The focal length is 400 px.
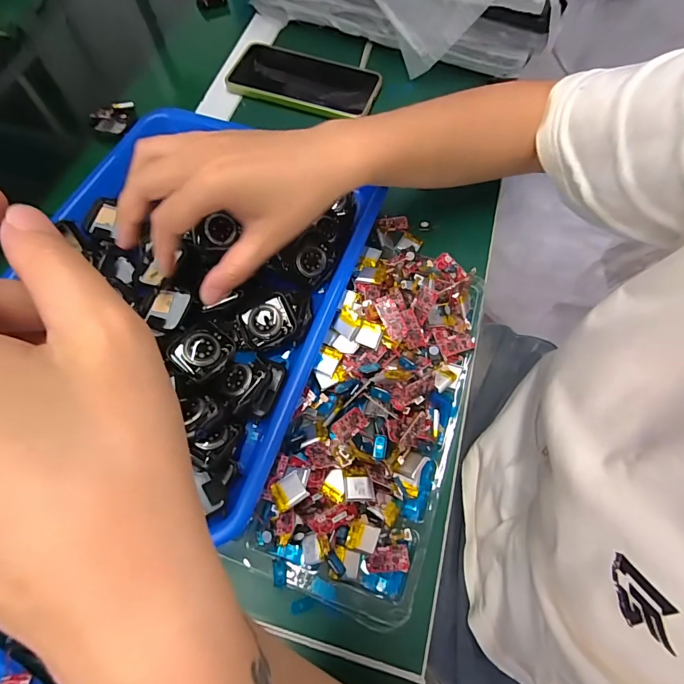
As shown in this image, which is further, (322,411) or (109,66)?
(109,66)

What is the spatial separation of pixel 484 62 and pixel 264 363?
39.9cm

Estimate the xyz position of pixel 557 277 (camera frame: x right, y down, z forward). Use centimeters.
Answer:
(36.6, -11.0, 68.0)

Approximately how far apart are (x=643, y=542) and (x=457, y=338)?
0.17 metres

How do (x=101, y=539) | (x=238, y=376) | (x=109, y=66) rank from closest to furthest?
(x=101, y=539) < (x=238, y=376) < (x=109, y=66)

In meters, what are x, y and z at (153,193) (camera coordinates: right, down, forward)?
(-0.115, -0.090, 0.244)

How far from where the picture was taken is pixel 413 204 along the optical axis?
1.207 feet

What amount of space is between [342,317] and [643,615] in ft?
0.74

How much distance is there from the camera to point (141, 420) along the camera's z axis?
0.318ft

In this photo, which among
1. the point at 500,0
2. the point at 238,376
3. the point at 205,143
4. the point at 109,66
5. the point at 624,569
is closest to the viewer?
the point at 624,569

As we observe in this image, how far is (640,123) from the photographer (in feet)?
0.79

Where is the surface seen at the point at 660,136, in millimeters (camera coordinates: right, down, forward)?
(185, -119, 233)

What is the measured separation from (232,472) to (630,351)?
0.843 feet

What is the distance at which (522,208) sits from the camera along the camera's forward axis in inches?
26.95

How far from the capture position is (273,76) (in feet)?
1.75

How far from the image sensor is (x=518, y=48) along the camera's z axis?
0.41 metres

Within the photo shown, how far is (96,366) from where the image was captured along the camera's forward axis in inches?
3.77

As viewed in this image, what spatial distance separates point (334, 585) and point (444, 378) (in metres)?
0.16

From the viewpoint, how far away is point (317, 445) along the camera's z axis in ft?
0.90

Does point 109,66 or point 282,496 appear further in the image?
point 109,66

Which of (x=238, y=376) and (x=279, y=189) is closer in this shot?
(x=279, y=189)

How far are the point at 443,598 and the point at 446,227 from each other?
0.38 m

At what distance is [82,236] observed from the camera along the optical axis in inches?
13.02
